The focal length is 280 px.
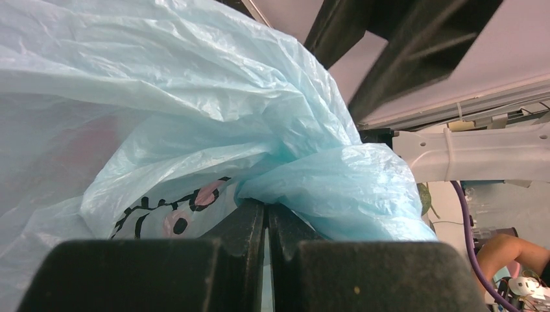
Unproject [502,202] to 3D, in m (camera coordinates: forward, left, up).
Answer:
(2.095, -1.764, -0.330)

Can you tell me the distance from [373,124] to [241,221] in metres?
0.731

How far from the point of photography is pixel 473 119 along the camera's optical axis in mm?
640

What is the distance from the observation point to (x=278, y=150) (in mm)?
124

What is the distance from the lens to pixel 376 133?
15.94 inches

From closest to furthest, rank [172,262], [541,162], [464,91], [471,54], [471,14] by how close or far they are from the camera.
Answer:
[172,262]
[471,14]
[541,162]
[471,54]
[464,91]

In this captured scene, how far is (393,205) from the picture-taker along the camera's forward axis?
0.096m

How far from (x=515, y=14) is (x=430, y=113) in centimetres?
24.2

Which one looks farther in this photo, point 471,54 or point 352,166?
point 471,54

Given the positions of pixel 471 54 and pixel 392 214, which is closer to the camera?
pixel 392 214

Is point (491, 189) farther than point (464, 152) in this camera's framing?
Yes

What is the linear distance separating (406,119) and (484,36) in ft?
0.775

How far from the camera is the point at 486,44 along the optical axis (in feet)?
1.730

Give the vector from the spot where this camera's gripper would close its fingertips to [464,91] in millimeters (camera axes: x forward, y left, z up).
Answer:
(477, -442, 170)

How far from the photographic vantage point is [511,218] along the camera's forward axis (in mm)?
2031

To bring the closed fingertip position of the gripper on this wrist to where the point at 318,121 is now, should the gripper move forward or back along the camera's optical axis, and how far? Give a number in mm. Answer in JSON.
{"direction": "back", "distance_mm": 33}

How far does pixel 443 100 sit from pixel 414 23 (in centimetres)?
65.4

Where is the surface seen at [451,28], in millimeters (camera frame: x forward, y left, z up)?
(137, -90, 64)

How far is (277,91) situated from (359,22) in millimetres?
77

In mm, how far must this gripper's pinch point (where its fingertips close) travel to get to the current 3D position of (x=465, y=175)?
318

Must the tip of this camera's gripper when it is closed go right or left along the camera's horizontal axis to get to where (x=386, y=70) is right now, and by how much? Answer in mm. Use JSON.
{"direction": "right", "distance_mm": 52}

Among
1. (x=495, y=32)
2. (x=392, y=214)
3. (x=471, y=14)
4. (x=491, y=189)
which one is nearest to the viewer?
(x=392, y=214)

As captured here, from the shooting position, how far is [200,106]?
11.3cm

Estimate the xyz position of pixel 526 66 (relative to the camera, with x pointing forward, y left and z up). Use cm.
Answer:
(55.0, -51.0, 18.2)

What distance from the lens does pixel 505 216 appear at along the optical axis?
205.1cm

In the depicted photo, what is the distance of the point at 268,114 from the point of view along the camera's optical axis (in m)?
0.115
